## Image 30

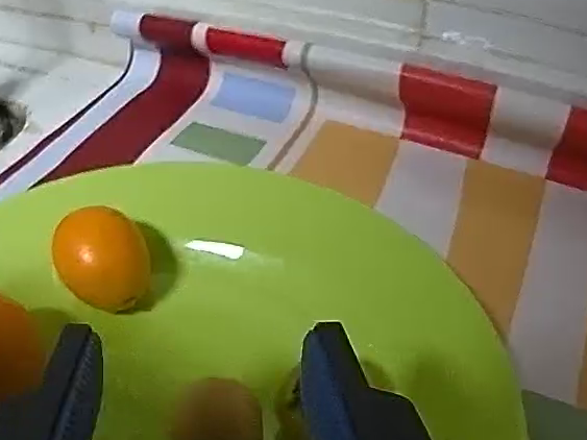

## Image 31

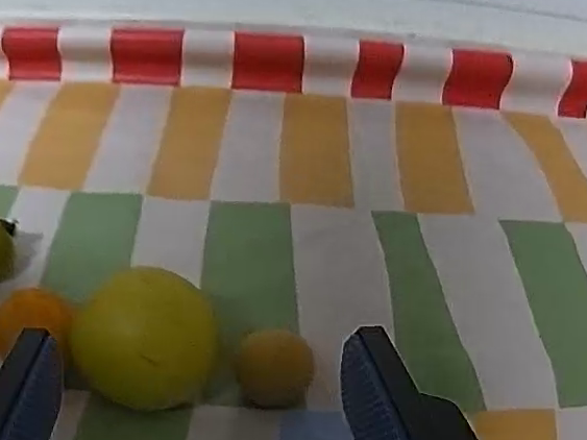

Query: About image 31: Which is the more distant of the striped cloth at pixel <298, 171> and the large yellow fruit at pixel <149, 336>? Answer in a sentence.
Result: When the striped cloth at pixel <298, 171> and the large yellow fruit at pixel <149, 336> are compared by camera distance, the farther is the striped cloth.
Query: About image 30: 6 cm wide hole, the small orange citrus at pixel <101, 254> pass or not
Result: Yes.
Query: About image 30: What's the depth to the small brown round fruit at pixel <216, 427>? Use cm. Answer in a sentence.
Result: The distance between the lens and the small brown round fruit at pixel <216, 427> is 14.9 cm.
